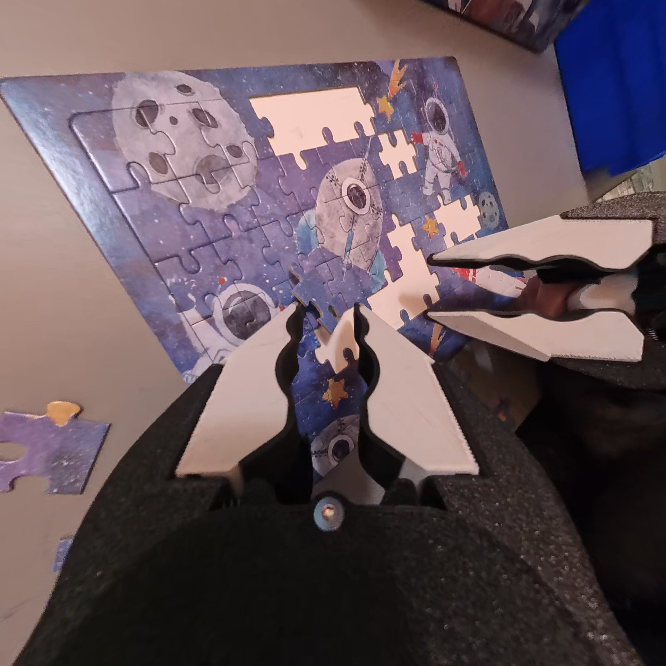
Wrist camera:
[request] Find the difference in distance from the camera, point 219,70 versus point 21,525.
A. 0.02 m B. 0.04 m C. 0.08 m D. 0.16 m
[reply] B
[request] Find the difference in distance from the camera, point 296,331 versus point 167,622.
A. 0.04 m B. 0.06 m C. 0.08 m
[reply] C
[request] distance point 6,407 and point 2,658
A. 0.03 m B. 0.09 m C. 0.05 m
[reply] B
